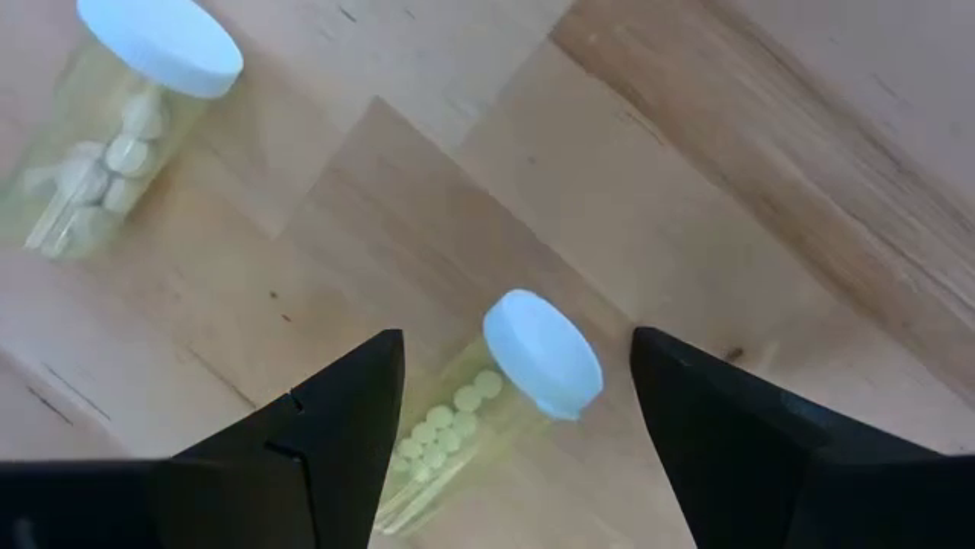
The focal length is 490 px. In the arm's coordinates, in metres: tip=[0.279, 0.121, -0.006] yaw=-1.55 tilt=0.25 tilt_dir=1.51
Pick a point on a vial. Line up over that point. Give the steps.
Vial: at (480, 410)
Going straight down, the gripper lands at: (531, 352)
Gap right in the picture ~ -0.011 m
Gap up in the picture ~ -0.017 m
Picture right, in the arm's axes = (cos(yaw), sin(yaw)) = (cos(-1.55), sin(-1.55)) = (0.021, -1.000)
Picture up, in the arm's axes = (-sin(yaw), cos(yaw)) = (1.000, 0.021)
Move = gap right * picture right + gap up * picture up = -0.011 * (0.021, -1.000) + (-0.017) * (1.000, 0.021) = (-0.017, 0.011) m
New position = tip + move = (0.279, 0.121) + (-0.017, 0.011) = (0.262, 0.132) m
Length of the move = sqrt((-0.017)**2 + 0.011**2) = 0.02025 m
Already lined up (within 0.02 m)? 0.02025 >= 0.02, so no
